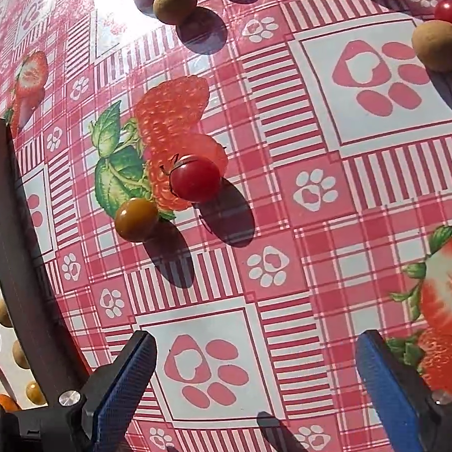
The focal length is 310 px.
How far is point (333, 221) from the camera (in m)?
0.131
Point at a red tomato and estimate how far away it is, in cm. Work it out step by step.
Position in the image: (194, 177)
Opposite edges: (183, 199), (201, 155)
Size in the image = √((201 − 183)² + (199 − 155)²) = 48 px
True size ≈ 2.1 cm
Depth = focal length × true size / size in the image = 310 × 2.1 / 48 = 13.6 cm
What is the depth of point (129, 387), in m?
0.086
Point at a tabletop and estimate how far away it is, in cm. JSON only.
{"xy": [312, 263], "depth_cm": 13.5}
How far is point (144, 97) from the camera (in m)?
0.153
